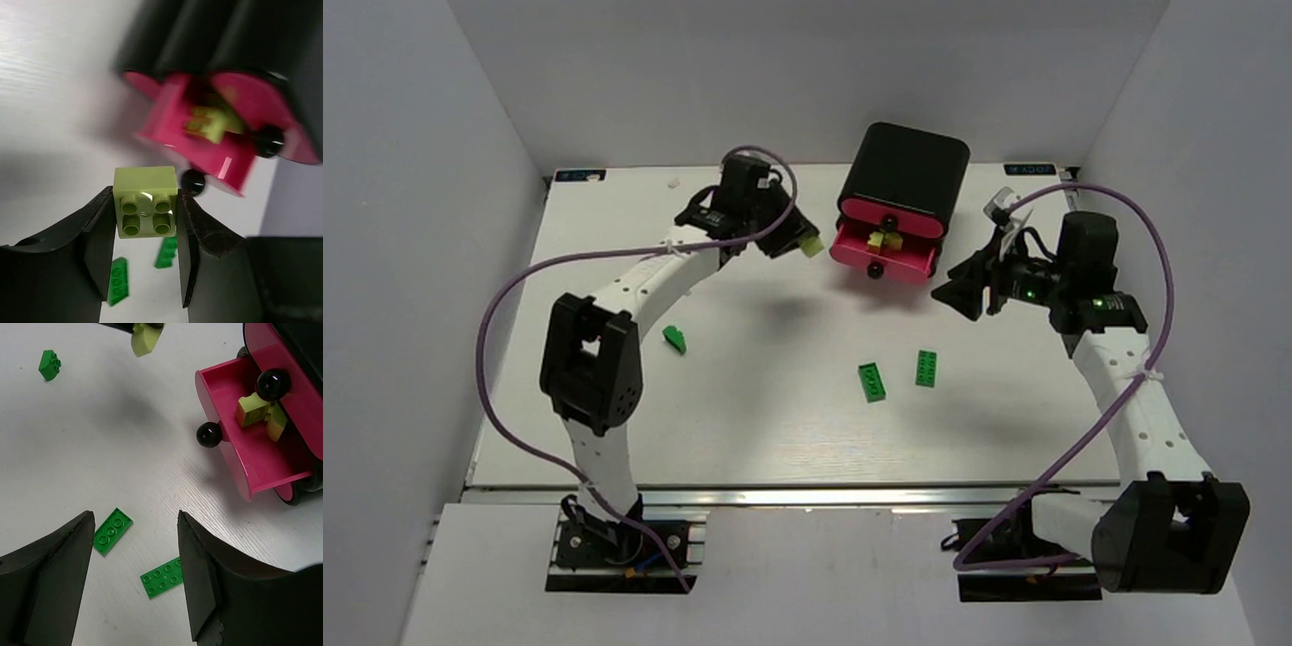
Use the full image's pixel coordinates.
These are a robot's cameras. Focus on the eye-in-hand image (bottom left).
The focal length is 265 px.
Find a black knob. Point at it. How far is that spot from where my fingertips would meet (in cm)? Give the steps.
Where the fingertips would meet: at (135, 517), depth: about 14.9 cm
Black knob: at (274, 383), depth: about 24.5 cm
Forward = object depth - fingertip depth = 24.5 - 14.9 = 9.6 cm
Right of the fingertips: about 12.6 cm
Down from the fingertips: about -11.5 cm
Distance = sqrt(forward^2 + right^2 + down^2) = sqrt(9.6^2 + 12.6^2 + (-11.5)^2) = 19.6 cm
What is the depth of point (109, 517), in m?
0.385
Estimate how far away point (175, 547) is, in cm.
36.5
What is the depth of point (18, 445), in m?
0.475
